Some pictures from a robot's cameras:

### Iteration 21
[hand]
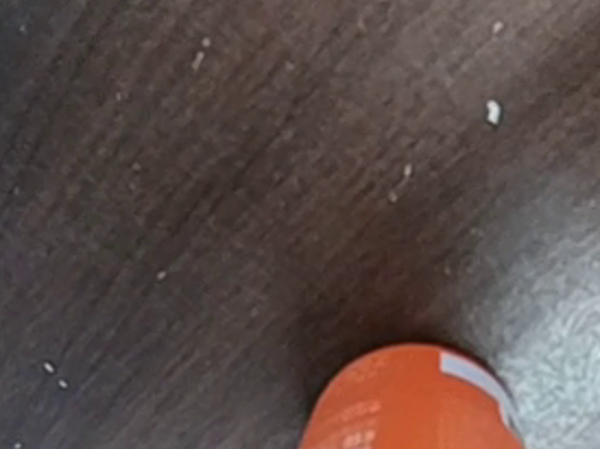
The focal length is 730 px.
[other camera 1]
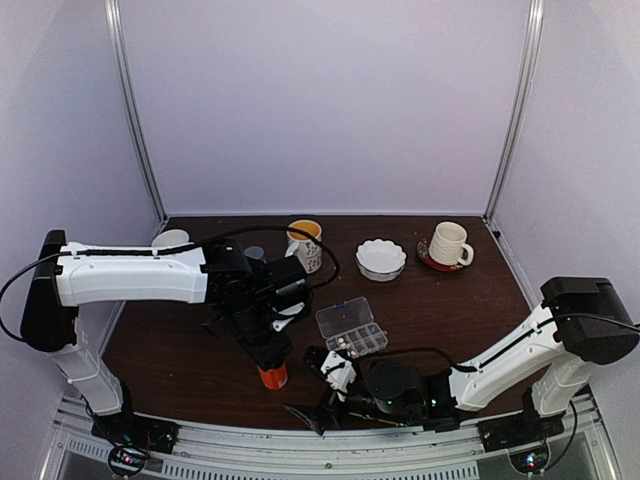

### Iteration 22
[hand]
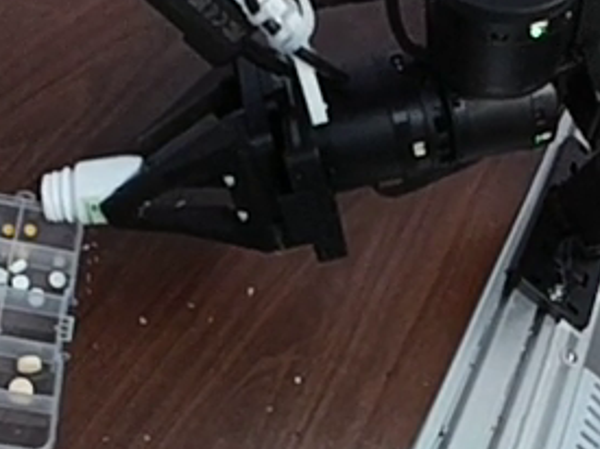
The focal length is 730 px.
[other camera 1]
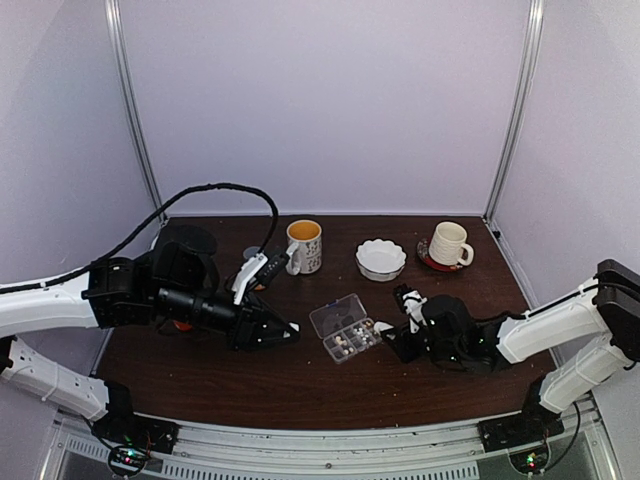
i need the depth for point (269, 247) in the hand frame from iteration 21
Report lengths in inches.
Around 6.9 inches.
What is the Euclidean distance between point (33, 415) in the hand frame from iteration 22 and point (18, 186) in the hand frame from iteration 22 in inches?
approx 5.2 inches
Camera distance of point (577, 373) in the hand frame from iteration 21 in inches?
Somewhere near 6.6 inches.
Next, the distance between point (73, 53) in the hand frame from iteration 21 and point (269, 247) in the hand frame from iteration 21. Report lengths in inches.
approx 2.8 inches
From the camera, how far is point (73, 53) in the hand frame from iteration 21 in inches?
7.0 inches or so.
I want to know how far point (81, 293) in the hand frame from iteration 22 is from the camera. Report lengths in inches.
Its depth is about 14.0 inches.
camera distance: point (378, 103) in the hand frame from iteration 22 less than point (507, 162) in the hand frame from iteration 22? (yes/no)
Yes
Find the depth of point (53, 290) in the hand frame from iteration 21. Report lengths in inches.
I'd estimate 7.4 inches.
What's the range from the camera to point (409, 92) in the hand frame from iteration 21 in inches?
Roughly 6.5 inches from the viewpoint.
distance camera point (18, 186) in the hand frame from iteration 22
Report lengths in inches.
Estimated at 14.8 inches.
